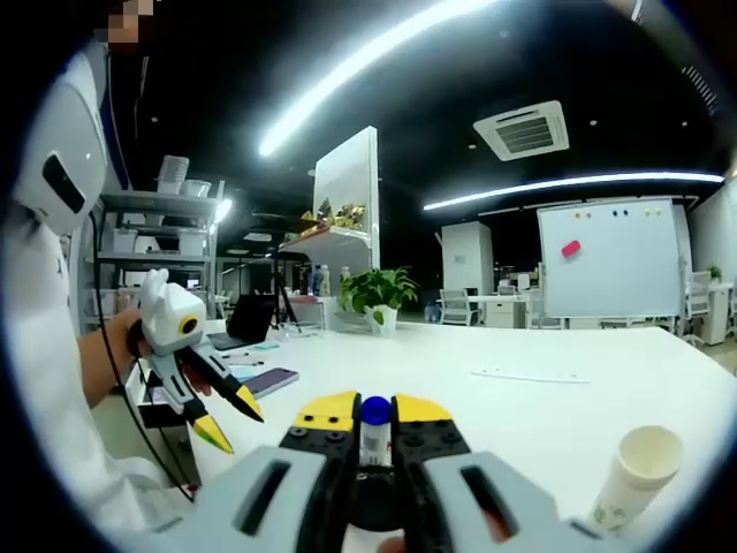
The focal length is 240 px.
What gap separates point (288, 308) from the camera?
1.18 m

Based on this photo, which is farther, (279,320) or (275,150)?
(275,150)

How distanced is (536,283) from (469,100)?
4.58 meters

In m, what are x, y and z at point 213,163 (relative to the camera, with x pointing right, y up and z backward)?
(-2.452, 1.686, -2.668)

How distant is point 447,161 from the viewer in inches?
120.90

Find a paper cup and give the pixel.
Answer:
(633, 472)

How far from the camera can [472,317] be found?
3.71m

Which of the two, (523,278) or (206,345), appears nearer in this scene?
(206,345)

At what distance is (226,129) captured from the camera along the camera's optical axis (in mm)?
2064

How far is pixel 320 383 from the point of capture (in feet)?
1.68

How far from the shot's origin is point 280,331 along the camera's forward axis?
1.14 metres

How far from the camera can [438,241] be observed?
6.25 m

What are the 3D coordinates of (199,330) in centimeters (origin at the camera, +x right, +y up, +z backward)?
(-21.1, -6.2, -22.2)

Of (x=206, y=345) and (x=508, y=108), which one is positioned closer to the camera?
(x=206, y=345)

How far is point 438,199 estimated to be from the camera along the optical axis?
175.71 inches

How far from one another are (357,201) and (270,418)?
4.760 ft

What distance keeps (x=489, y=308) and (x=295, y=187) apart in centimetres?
366.6

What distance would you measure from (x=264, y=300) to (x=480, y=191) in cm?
407.8
